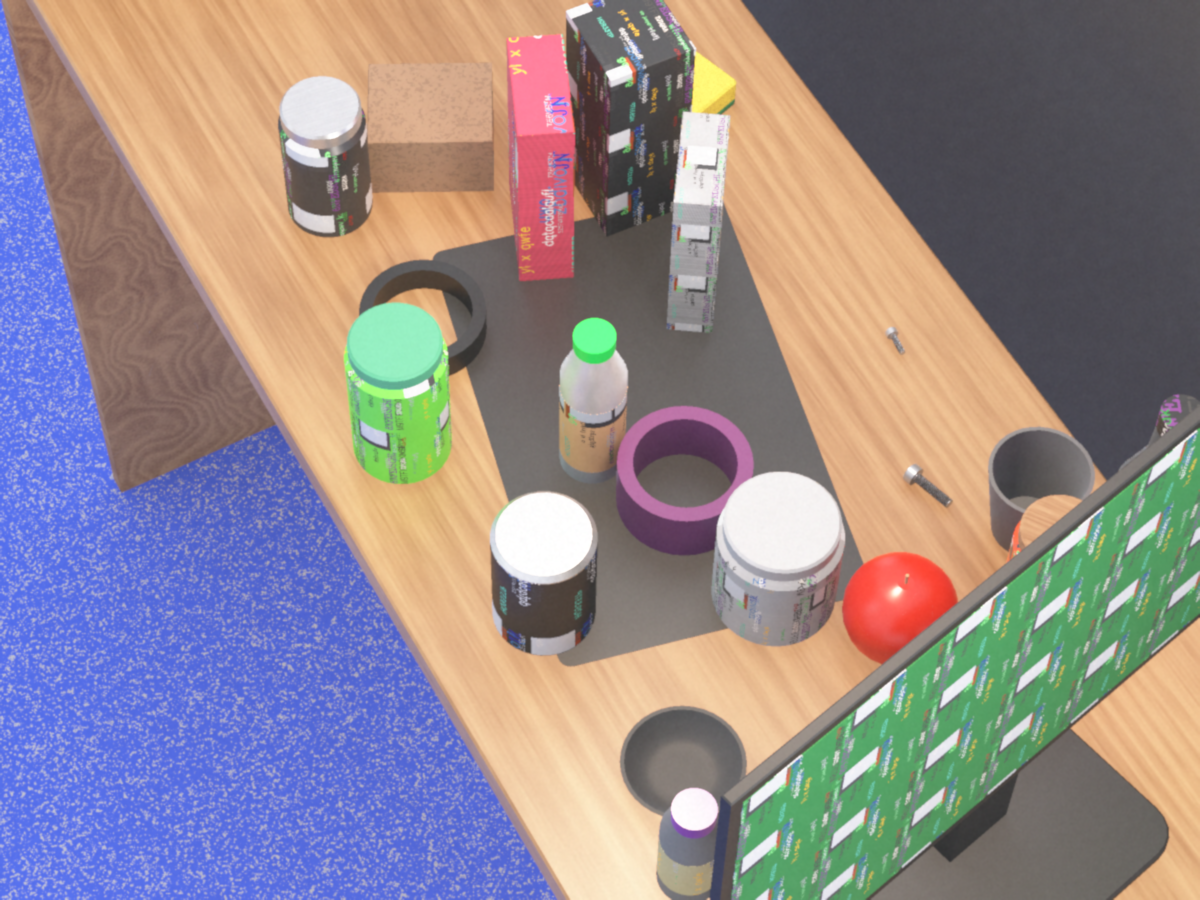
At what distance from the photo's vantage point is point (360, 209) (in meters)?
2.26

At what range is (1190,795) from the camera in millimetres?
2032

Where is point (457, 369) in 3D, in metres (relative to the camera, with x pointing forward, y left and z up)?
(2.212, 0.107, 0.061)

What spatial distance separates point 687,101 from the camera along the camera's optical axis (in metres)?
2.19

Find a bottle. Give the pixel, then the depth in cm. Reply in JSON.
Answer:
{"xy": [687, 846], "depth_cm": 191.7}

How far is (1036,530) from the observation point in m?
1.98

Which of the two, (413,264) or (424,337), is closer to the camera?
(424,337)

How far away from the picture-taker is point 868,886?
1839 mm

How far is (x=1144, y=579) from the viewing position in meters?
1.81

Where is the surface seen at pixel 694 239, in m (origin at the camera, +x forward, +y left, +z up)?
(2.140, -0.069, 0.154)

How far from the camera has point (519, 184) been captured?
7.083 feet

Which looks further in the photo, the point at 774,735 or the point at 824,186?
the point at 824,186

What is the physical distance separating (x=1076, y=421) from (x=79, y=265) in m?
0.95

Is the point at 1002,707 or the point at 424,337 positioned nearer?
the point at 1002,707

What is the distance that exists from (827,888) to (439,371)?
0.50 m

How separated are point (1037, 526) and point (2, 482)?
58.50 inches

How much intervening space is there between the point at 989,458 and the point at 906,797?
0.40 m

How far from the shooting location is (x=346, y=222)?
7.428ft
